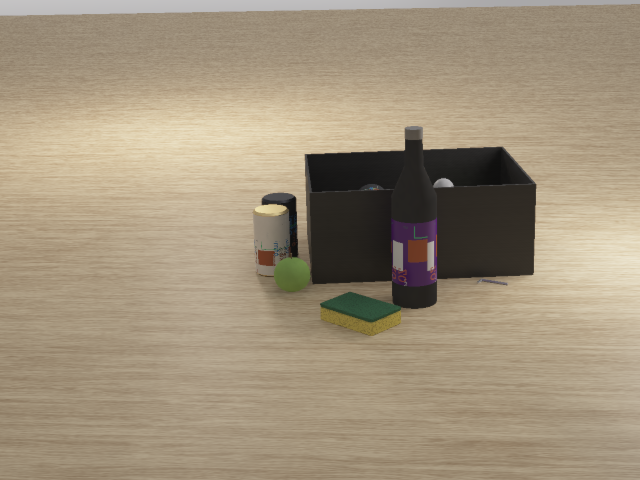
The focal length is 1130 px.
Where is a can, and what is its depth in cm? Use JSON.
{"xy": [270, 237], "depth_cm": 204.2}
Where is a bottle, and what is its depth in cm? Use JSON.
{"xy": [414, 230], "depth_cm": 185.4}
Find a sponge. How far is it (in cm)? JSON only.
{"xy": [360, 313], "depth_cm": 180.2}
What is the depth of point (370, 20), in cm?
587.4
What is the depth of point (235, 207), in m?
2.527
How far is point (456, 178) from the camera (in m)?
2.286
